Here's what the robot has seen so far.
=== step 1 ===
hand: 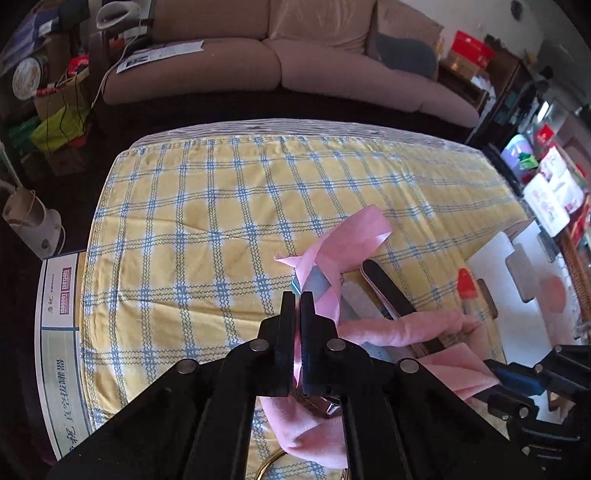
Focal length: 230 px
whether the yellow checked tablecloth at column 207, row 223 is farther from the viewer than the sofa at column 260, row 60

no

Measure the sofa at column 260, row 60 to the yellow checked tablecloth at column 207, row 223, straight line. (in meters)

That's roughly 0.698 meters.

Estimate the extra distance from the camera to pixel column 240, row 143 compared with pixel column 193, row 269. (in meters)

Estimated 0.094 meters.

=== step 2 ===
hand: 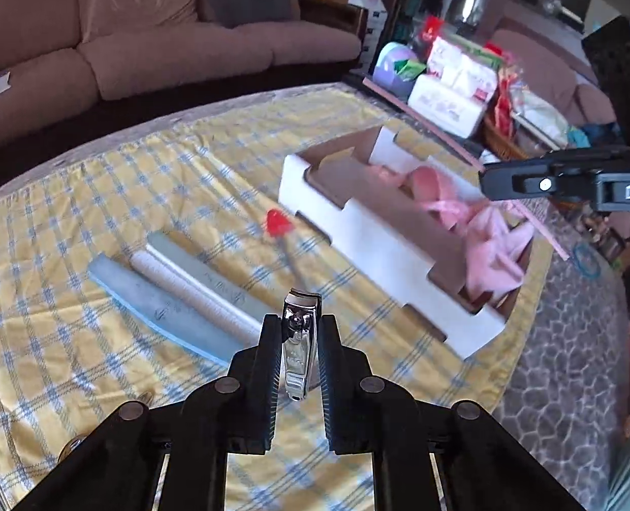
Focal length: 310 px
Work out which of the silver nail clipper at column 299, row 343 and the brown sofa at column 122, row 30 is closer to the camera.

The nearer one is the silver nail clipper.

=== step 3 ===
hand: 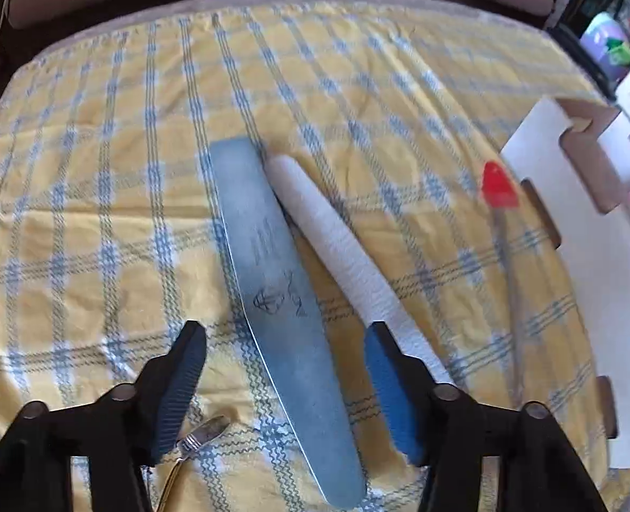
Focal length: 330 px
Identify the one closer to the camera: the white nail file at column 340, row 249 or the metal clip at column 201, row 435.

Going with the metal clip.

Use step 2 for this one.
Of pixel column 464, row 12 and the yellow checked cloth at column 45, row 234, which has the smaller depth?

It's the yellow checked cloth at column 45, row 234.

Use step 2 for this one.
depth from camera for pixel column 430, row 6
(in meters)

Roughly 2.182 meters from the viewpoint.

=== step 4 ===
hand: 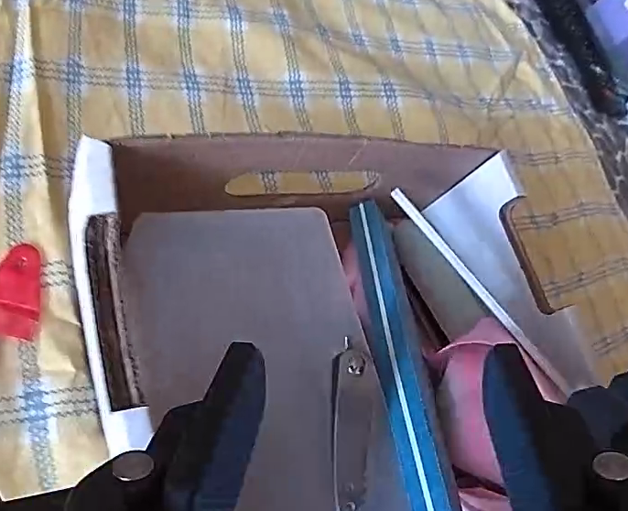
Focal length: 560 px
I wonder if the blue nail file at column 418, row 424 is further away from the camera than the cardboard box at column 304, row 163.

no

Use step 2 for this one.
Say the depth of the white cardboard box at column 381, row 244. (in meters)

0.265 meters from the camera.

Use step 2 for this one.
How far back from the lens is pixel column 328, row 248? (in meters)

The camera is 0.308 meters from pixel column 328, row 248.

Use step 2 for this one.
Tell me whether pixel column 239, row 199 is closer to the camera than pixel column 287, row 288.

no

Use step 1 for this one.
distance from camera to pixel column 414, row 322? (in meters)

Close to 0.144 meters.

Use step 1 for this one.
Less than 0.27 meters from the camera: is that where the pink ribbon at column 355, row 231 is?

yes

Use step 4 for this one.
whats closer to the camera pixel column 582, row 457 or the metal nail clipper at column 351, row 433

Pixel column 582, row 457.

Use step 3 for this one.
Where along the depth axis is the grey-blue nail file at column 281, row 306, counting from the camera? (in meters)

Depth: 0.128 meters.

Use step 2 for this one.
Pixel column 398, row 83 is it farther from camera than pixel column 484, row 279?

yes

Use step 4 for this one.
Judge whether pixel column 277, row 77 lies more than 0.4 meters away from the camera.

no

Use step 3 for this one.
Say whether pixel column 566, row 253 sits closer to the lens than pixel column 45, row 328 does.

no

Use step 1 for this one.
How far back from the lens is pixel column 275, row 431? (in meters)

It's about 0.096 meters away.

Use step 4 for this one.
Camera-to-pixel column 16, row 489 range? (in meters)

I'd estimate 0.155 meters.

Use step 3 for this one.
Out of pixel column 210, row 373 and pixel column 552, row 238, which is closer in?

Should be pixel column 210, row 373.

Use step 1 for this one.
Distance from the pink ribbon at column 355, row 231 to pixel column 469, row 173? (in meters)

About 0.368 meters.

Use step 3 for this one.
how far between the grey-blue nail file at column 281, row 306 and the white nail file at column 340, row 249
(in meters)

Somewhere around 0.039 meters.

